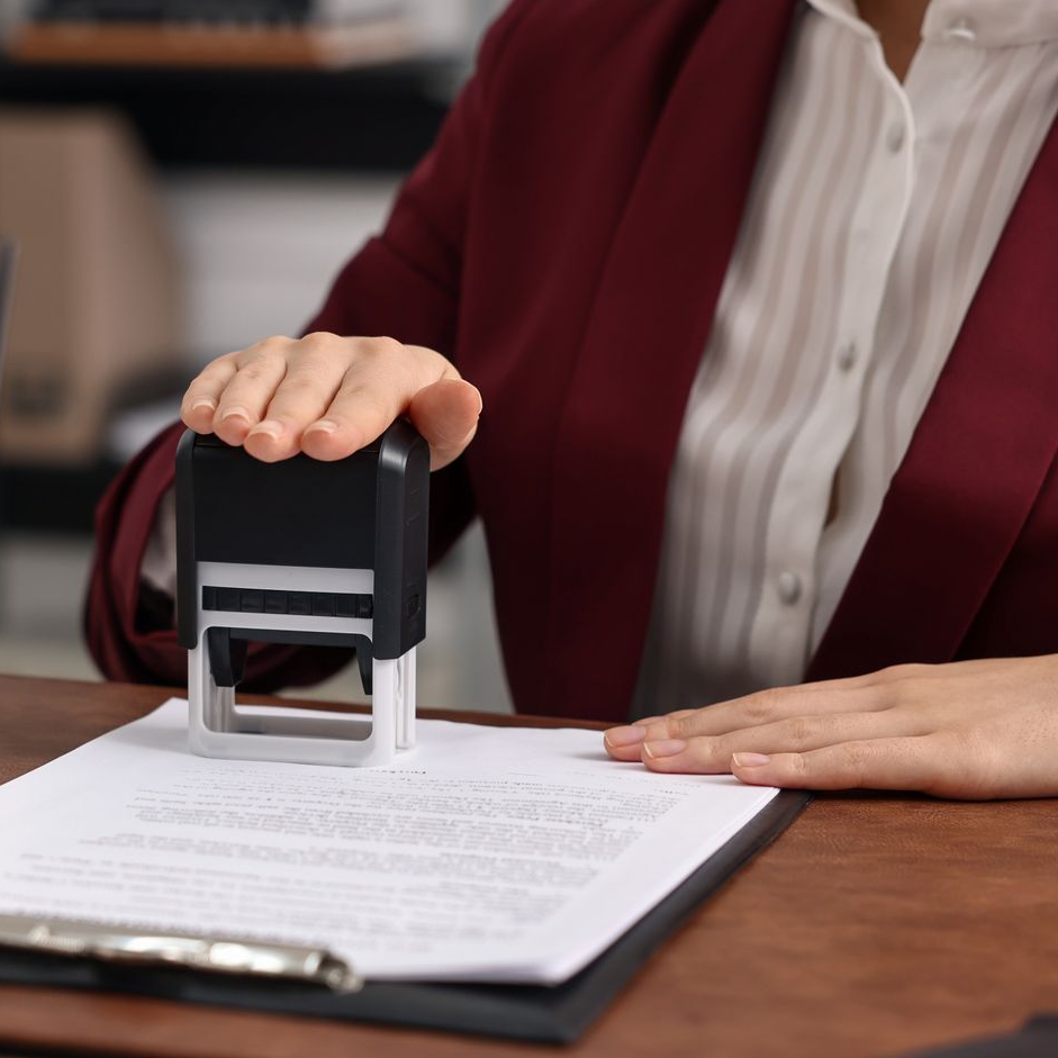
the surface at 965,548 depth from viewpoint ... 122.1cm
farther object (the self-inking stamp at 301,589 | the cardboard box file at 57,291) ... the cardboard box file
